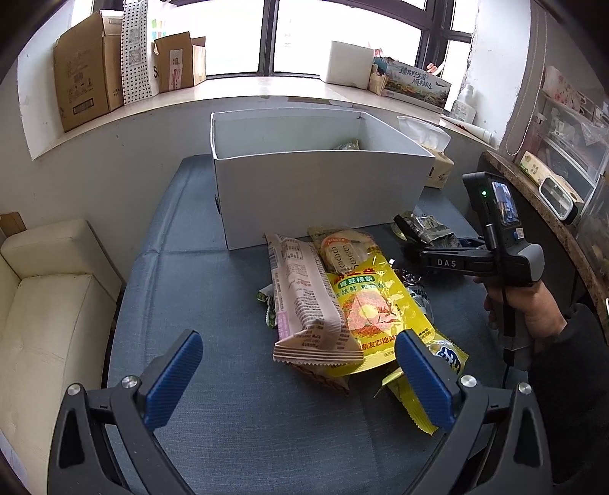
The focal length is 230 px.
Looking at this photo, what's the depth of the white box near (323, 190) in centimetres? Leave out the unit.
25.2
Which of these two is further from the camera: the bright yellow pouch near (372, 308), the pink packet near (305, 300)?
bright yellow pouch
Estimate the real-world distance between the pink packet near (305, 300) and the white box near (323, 190). [centimetres] Leave out the unit.
14.2
If I'm looking through this camera, how far away is pixel (278, 443) in centimetres? Leave out the unit.
14.9
What's the camera's distance to pixel (371, 205) in centimetres? Leave out the unit.
29.5
Is pixel (238, 145) less than 15 cm away from where the picture was taken? Yes or no?
no
Need to know the nearer one: pixel (277, 337) or pixel (433, 158).
pixel (277, 337)
